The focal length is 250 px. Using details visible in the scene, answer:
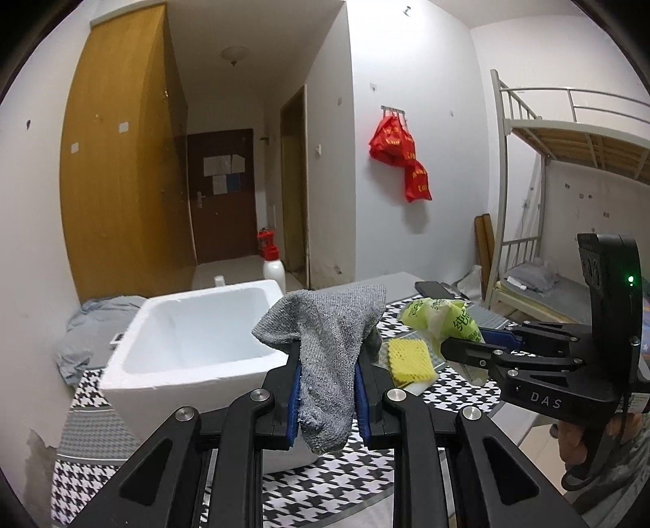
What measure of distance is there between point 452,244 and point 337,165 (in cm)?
119.7

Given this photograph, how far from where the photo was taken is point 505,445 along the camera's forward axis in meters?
0.045

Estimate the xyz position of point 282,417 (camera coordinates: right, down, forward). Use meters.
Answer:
(-0.014, 0.042, 0.069)

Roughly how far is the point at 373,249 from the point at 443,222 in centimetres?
72.2

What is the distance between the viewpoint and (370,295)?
12.2cm

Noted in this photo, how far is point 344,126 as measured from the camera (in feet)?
4.567

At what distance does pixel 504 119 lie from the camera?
3.046 feet

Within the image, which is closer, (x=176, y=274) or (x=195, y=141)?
(x=176, y=274)

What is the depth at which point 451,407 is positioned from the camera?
0.290m

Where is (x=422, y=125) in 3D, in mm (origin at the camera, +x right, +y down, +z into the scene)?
(704, -1158, 1477)

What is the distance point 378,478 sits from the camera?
0.677 feet

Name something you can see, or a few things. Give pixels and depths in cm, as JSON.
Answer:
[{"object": "grey sock", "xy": [329, 349], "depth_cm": 9.9}, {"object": "white foam box", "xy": [195, 349], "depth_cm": 29.6}]

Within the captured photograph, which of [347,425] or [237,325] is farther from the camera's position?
[237,325]

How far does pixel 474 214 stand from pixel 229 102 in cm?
372.2

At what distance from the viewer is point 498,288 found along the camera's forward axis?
4.364 feet

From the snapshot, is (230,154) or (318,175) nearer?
(318,175)

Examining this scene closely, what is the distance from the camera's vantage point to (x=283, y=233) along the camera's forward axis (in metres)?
2.988

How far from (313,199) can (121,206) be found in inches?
58.80
